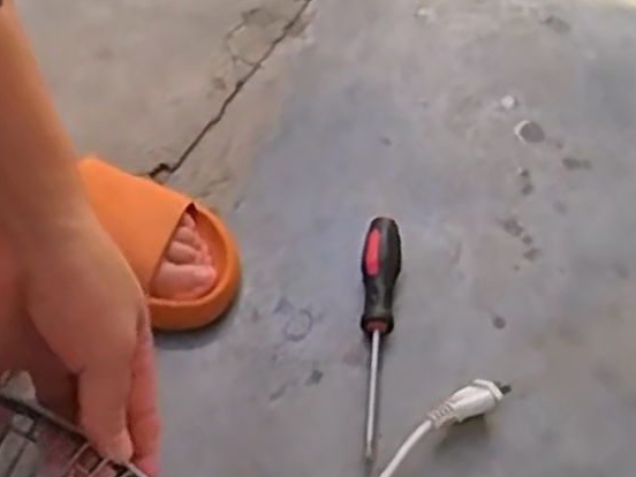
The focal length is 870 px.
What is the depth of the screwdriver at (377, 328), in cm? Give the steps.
Edge pixels: (372, 219), (370, 471)
Real span across the line of sight: about 18.2 cm
Apparent span = sqrt((372 - 370)^2 + (471 - 219)^2) = 252 px
Depth = focal length * real span / apparent span = 870 * 18.2 / 252 = 62.8 cm
